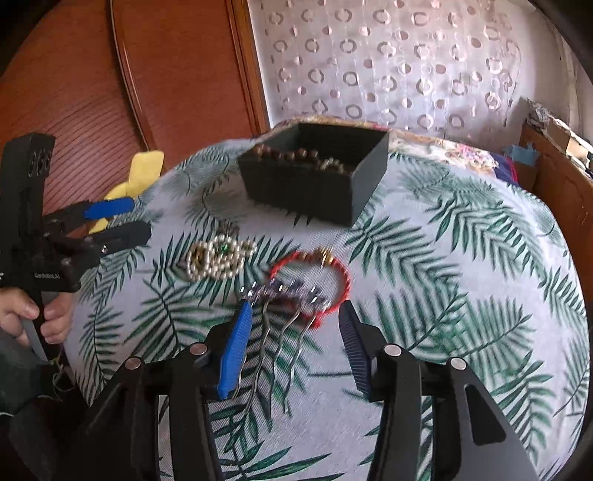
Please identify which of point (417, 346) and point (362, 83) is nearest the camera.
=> point (417, 346)
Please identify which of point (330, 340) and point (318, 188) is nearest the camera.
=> point (330, 340)
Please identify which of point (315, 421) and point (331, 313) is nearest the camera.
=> point (315, 421)
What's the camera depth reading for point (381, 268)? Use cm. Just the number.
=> 16.7
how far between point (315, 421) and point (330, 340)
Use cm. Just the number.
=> 5.4
